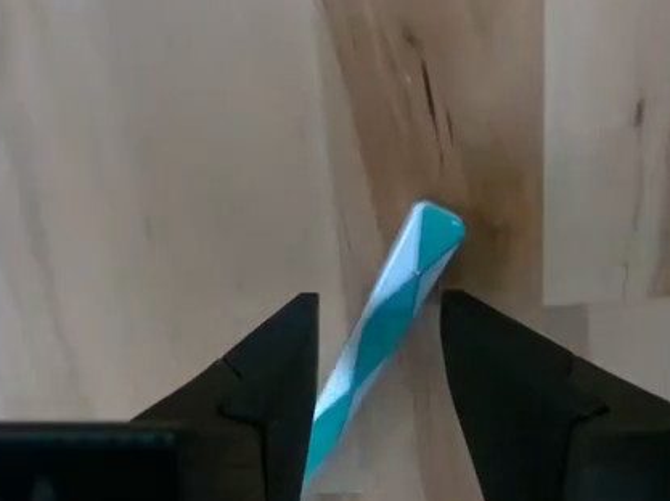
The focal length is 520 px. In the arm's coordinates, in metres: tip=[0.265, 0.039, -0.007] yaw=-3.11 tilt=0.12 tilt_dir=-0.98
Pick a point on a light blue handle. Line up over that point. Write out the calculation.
Light blue handle: at (408, 260)
Going straight down, the gripper lands at: (387, 316)
Gap right in the image ≈ 0.003 m
Gap up in the image ≈ 0.015 m
Image right, in the arm's axes = (cos(yaw), sin(yaw)) = (cos(-3.11), sin(-3.11)) = (-1.000, -0.032)
Image up, in the arm's axes = (-sin(yaw), cos(yaw)) = (0.032, -1.000)
Move = gap right × image right + gap up × image up = 0.003 × (-1.000, -0.032) + 0.015 × (0.032, -1.000) = (-0.003, -0.015) m
Goal = tip + move = (0.265, 0.039) + (-0.003, -0.015) = (0.262, 0.024) m
Length of the move = √((-0.003)² + (-0.015)²) = 0.015 m
Already lined up (within 0.02 m)? 0.015 < 0.02, so yes
